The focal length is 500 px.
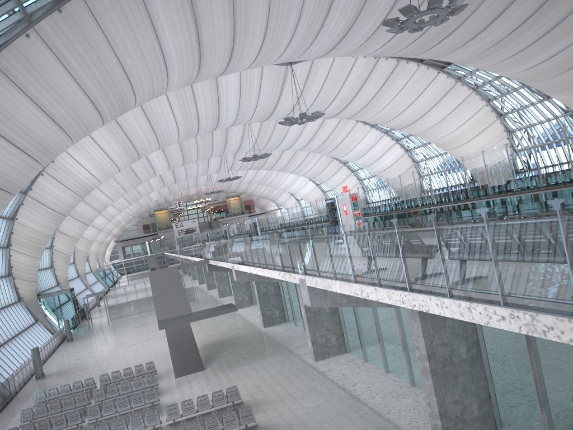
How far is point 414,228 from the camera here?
21.7 ft

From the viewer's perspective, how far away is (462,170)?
50.2ft

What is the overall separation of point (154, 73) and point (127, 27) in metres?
3.82

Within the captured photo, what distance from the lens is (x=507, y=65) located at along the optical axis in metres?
37.3

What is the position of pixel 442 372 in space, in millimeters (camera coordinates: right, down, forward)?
(3974, 4002, 12608)

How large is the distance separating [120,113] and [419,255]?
85.5ft

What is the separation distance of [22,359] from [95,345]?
5.49 m

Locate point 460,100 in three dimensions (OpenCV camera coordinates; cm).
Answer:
(1734, -1142, 4951)

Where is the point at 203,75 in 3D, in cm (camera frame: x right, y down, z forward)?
(-509, -856, 3041)

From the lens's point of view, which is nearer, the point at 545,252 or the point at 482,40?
the point at 545,252

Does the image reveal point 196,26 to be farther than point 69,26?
Yes

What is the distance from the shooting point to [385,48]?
3486 cm

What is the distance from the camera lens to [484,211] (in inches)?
205

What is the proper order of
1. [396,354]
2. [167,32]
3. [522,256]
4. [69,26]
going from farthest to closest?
[167,32] > [69,26] > [396,354] > [522,256]

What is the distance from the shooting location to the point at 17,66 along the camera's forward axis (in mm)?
21097

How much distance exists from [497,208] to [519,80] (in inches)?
1623

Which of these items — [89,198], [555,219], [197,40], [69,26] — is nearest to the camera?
[555,219]

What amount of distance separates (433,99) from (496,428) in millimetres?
41369

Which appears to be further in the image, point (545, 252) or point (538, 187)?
point (538, 187)

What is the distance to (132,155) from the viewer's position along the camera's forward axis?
44.3 meters

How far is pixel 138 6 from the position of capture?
73.3ft

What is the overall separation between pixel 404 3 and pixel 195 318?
21387 millimetres

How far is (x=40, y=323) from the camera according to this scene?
42.2 meters
